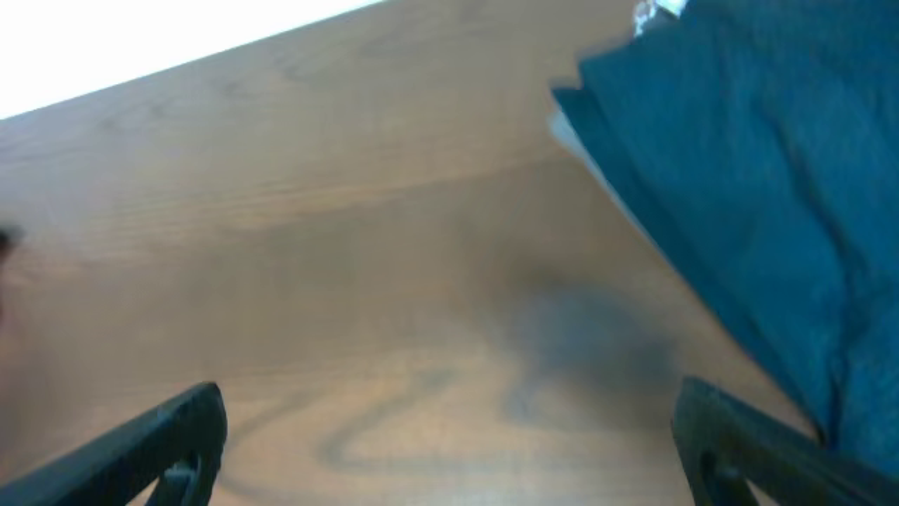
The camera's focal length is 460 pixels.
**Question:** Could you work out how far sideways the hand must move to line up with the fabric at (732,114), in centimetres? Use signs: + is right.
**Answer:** 22

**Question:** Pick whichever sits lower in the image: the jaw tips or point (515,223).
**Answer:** the jaw tips

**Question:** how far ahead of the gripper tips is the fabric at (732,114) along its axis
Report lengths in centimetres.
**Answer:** 29

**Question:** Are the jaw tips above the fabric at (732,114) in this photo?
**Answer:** no

